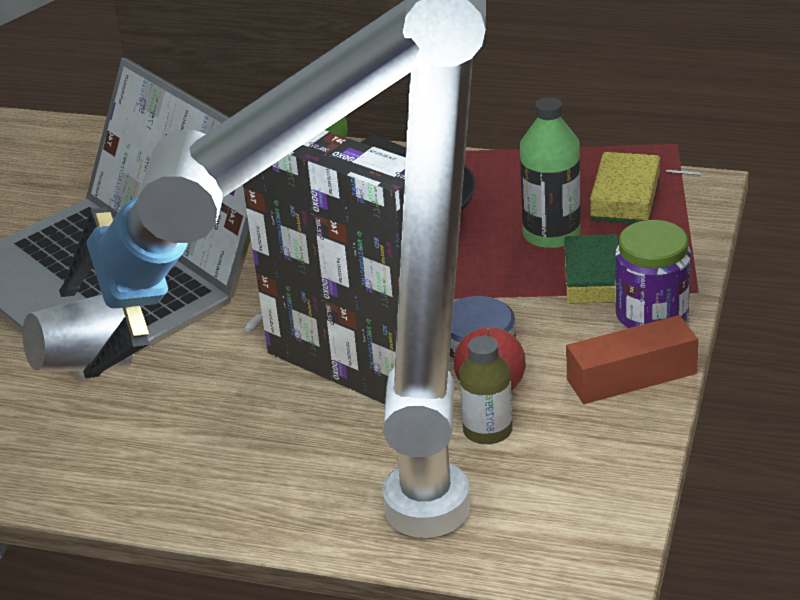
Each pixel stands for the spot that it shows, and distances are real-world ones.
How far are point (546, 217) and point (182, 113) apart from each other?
1.485 ft

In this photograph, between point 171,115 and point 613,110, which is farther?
point 613,110

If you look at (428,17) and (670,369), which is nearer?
(428,17)

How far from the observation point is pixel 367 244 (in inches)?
67.94

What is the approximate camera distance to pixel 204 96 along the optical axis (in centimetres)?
337.8

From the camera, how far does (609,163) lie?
7.025 ft

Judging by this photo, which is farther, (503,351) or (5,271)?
(5,271)

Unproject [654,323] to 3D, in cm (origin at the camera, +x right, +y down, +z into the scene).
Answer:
(27.3, 2.5, 185.1)

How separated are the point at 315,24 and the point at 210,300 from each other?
131.2cm

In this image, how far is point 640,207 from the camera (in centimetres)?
207.2

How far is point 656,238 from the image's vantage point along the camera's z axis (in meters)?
1.88

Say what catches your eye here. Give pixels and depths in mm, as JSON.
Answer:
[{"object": "cup", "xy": [70, 335], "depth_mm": 1572}, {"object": "jar", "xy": [652, 273], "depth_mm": 1859}]

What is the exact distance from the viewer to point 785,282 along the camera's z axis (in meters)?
3.31

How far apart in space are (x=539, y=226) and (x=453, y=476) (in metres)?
0.45

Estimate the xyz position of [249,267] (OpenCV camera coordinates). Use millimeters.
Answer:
(-181, -39, 2074)

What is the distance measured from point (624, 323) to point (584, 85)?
2.12 metres

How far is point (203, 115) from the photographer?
2039 mm

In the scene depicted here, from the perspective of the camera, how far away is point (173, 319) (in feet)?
6.50
